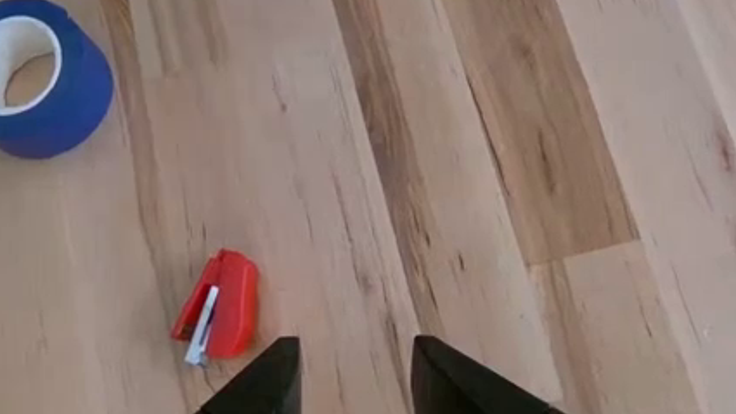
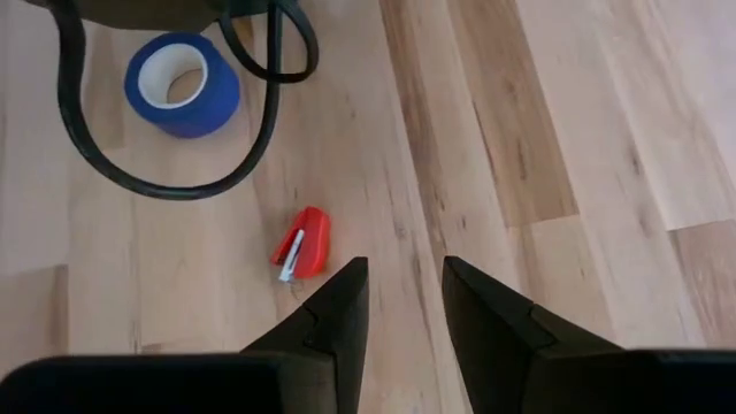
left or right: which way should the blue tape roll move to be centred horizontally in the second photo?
Right.

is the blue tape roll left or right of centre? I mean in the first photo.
Left.

